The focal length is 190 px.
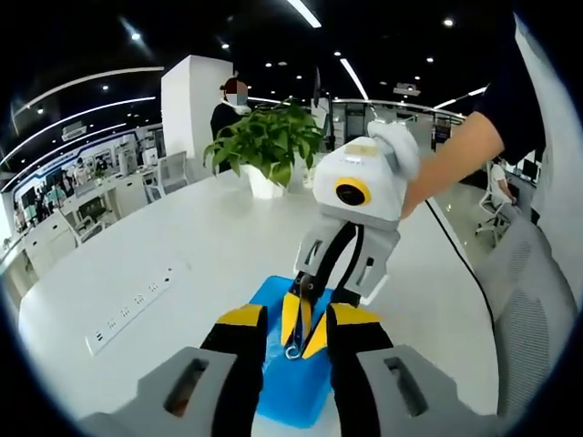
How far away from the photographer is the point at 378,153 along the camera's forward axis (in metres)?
0.121

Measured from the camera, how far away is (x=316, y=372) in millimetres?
166

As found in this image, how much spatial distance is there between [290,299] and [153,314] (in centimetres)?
25.9

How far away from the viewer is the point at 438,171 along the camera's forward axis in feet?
0.580

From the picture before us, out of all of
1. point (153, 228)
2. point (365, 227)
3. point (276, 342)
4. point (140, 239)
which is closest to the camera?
point (365, 227)

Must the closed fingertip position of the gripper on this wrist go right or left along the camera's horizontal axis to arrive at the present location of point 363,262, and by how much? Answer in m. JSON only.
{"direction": "right", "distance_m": 0.052}

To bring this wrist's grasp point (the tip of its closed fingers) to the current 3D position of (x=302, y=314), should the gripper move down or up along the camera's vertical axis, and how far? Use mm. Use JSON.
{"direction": "down", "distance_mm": 20}

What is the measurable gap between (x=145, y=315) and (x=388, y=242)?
14.53 inches

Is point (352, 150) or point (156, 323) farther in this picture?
point (156, 323)

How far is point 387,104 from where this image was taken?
4.577m

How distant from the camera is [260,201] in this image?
0.654 m

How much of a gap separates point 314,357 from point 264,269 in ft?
0.627

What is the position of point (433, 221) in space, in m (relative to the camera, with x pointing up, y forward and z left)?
(-0.006, 0.461, -0.405)

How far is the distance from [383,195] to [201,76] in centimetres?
348.0

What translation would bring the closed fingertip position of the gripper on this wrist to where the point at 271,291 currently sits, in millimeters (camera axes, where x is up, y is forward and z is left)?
(-39, 132, 36)

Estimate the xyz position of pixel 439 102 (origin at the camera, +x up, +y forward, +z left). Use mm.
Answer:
(3547, 3746, -4364)

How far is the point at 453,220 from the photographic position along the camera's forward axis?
6.985 feet

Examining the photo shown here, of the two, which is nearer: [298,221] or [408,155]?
[408,155]

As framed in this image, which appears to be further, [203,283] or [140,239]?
[140,239]

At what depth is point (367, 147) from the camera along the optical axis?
128 millimetres

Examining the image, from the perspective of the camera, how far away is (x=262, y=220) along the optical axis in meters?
0.520

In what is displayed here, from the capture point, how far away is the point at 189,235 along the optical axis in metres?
0.462

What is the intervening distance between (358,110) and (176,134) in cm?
504.9

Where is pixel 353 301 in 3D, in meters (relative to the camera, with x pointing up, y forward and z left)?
(-0.065, 0.137, -0.046)

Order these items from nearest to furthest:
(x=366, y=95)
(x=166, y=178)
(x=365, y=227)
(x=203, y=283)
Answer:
(x=365, y=227) → (x=203, y=283) → (x=166, y=178) → (x=366, y=95)

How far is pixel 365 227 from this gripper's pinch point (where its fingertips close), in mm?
91

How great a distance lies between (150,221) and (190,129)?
8.421ft
